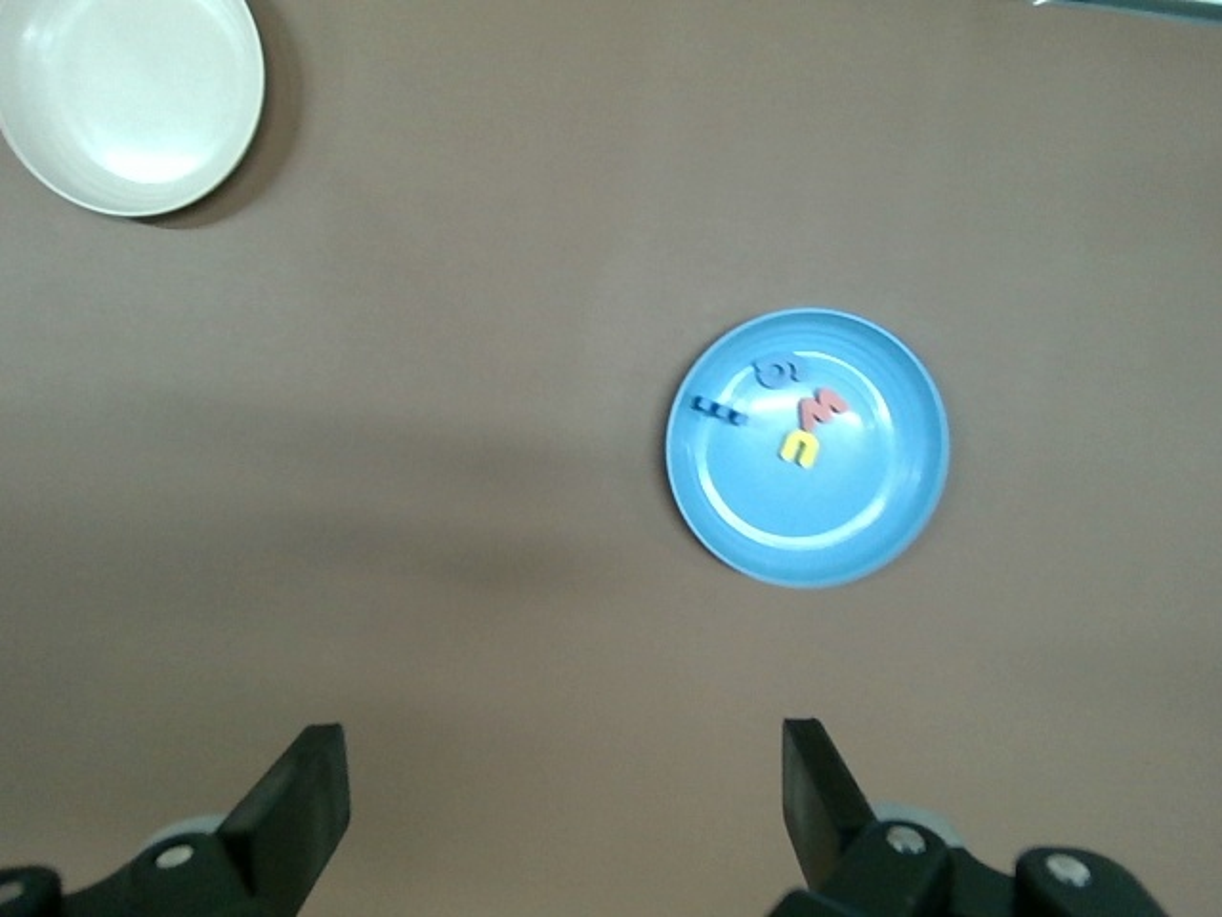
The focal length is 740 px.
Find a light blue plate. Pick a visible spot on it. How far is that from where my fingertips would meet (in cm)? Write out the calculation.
Where the fingertips would meet: pixel (566, 730), depth ≈ 16.4 cm
Light blue plate: pixel (841, 526), depth ≈ 54.2 cm
Forward = object depth - fingertip depth = 54.2 - 16.4 = 37.8 cm
Right of the fingertips ≈ 17.6 cm
Down from the fingertips ≈ -1.2 cm
Distance = √(forward² + right² + down²) = √(37.8² + 17.6² + (-1.2)²) = 41.7 cm
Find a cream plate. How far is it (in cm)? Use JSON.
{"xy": [130, 94], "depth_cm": 53.7}
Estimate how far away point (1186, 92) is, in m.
0.51
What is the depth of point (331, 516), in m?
0.56
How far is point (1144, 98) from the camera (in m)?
0.51
